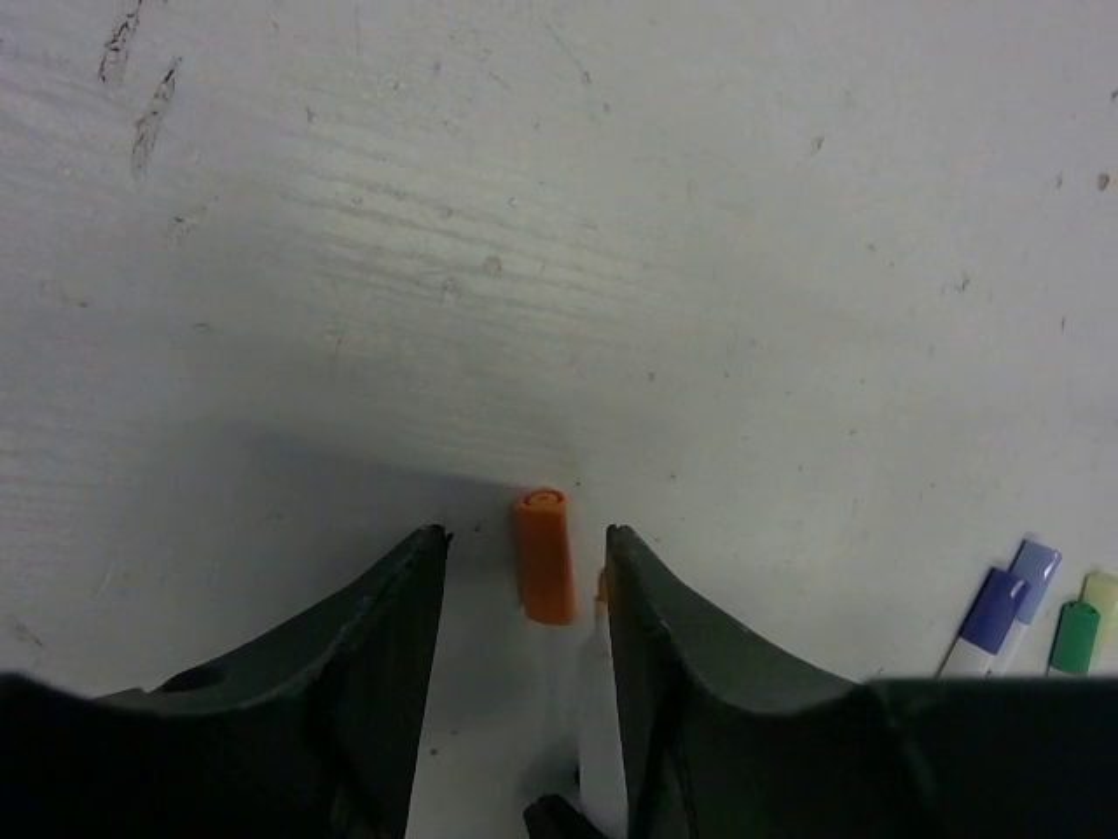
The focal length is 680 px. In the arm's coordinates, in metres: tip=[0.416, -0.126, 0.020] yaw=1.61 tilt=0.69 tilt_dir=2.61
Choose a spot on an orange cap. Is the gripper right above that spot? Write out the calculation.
Orange cap: pixel (545, 577)
Going straight down, the gripper lands at: (520, 525)
Offset right in the picture ≈ 0.005 m
Offset up in the picture ≈ -0.013 m
Picture right, in the arm's axes = (cos(yaw), sin(yaw)) = (cos(1.61), sin(1.61)) = (-0.039, 0.999)
Picture up, in the arm's axes = (-sin(yaw), cos(yaw)) = (-0.999, -0.039)
Move = offset right · picture right + offset up · picture up = 0.005 · (-0.039, 0.999) + (-0.013) · (-0.999, -0.039) = (0.013, 0.006) m
Target = tip + move = (0.416, -0.126) + (0.013, 0.006) = (0.429, -0.120) m
Length of the move = √(0.013² + 0.006²) = 0.014 m
Lined up (within 0.02 m)? 0.014 < 0.02, so yes
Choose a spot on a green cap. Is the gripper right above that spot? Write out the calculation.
Green cap: pixel (1076, 628)
Going straight down, the gripper lands at: (520, 525)
Offset right in the picture ≈ 0.251 m
Offset up in the picture ≈ -0.094 m
Picture right, in the arm's axes = (cos(yaw), sin(yaw)) = (cos(1.61), sin(1.61)) = (-0.039, 0.999)
Picture up, in the arm's axes = (-sin(yaw), cos(yaw)) = (-0.999, -0.039)
Move = offset right · picture right + offset up · picture up = 0.251 · (-0.039, 0.999) + (-0.094) · (-0.999, -0.039) = (0.084, 0.254) m
Target = tip + move = (0.416, -0.126) + (0.084, 0.254) = (0.500, 0.128) m
Length of the move = √(0.084² + 0.254²) = 0.268 m
Lined up (within 0.02 m)? 0.268 ≥ 0.02, so no
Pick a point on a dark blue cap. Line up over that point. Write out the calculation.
Dark blue cap: pixel (1003, 589)
Going straight down, the gripper lands at: (520, 525)
Offset right in the picture ≈ 0.193 m
Offset up in the picture ≈ -0.063 m
Picture right, in the arm's axes = (cos(yaw), sin(yaw)) = (cos(1.61), sin(1.61)) = (-0.039, 0.999)
Picture up, in the arm's axes = (-sin(yaw), cos(yaw)) = (-0.999, -0.039)
Move = offset right · picture right + offset up · picture up = 0.193 · (-0.039, 0.999) + (-0.063) · (-0.999, -0.039) = (0.055, 0.195) m
Target = tip + move = (0.416, -0.126) + (0.055, 0.195) = (0.471, 0.069) m
Length of the move = √(0.055² + 0.195²) = 0.203 m
Lined up to begin with (within 0.02 m)? 0.203 ≥ 0.02, so no
